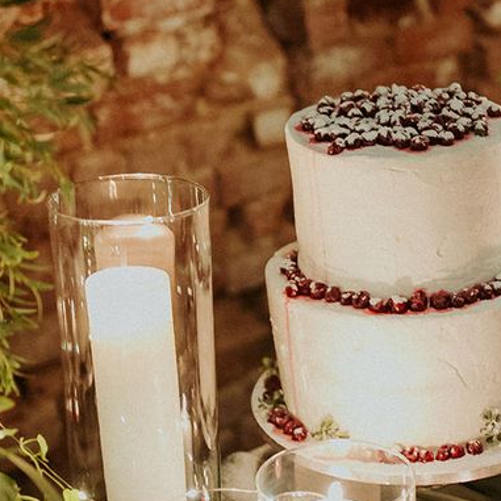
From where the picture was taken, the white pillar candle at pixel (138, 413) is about 138 cm away.
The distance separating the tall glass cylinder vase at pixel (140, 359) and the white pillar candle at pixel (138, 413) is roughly 4 cm.
